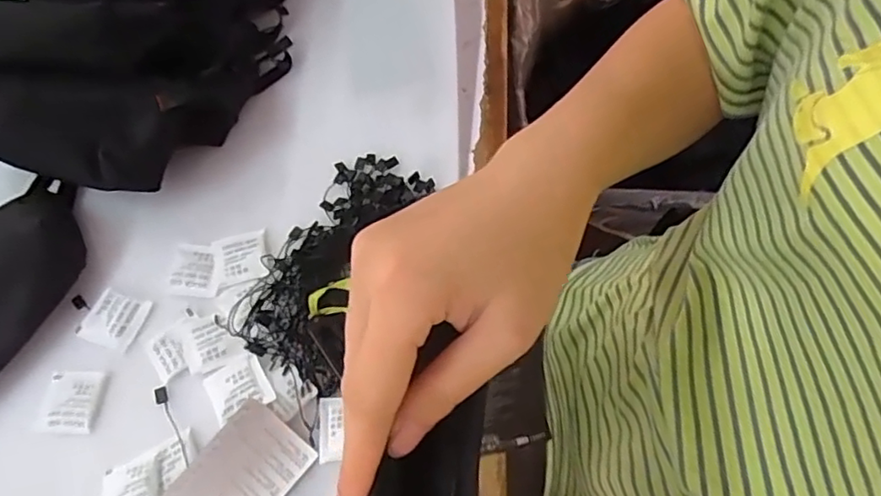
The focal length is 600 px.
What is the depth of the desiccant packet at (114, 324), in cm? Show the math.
Edge pixels: (125, 295), (102, 346)
Actual size: about 3.9 cm
Size in pixels = sqrt((125 - 102)^2 + (346 - 295)^2) = 56 px
Distance from the camera = focal length * actual size / size in pixels = 600 * 3.9 / 56 = 41.8 cm
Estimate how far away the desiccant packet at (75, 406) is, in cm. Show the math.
Edge pixels: (38, 430), (106, 373)
Actual size: about 5.8 cm
Size in pixels = sqrt((106 - 38)^2 + (430 - 373)^2) = 89 px
Distance from the camera = focal length * actual size / size in pixels = 600 * 5.8 / 89 = 39.1 cm
